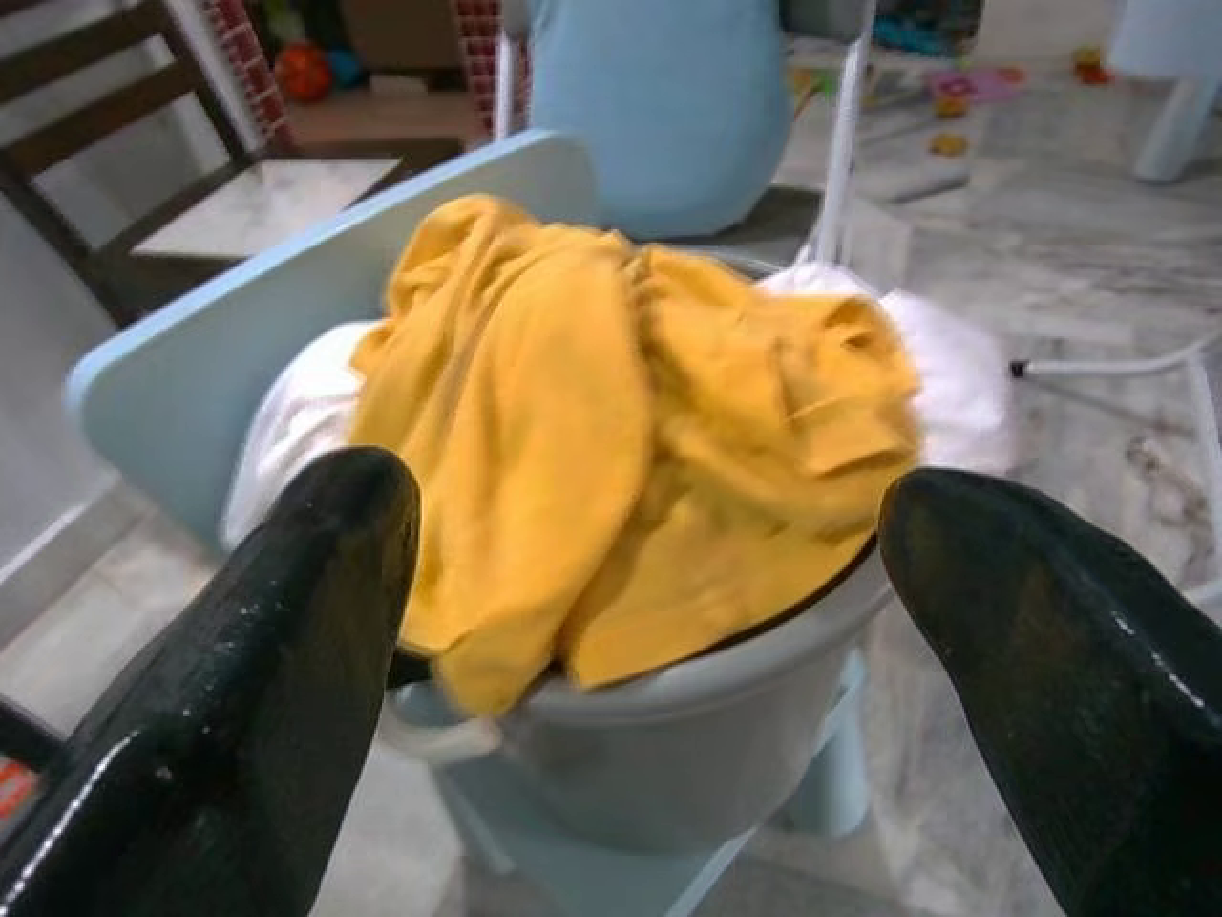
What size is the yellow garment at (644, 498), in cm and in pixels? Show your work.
Physical size: about 21.7 cm
Edge pixels: (356, 421), (854, 555)
Size in pixels = sqrt((854 - 356)^2 + (555 - 421)^2) = 516 px
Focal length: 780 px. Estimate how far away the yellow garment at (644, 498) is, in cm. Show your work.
Distance = focal length * physical size / size in pixels = 780 * 21.7 / 516 = 32.8 cm
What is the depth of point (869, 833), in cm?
81.2
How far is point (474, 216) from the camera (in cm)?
39.2
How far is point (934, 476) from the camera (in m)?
0.098
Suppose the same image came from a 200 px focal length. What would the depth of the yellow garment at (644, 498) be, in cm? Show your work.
Distance = focal length * physical size / size in pixels = 200 * 21.7 / 516 = 8.4 cm
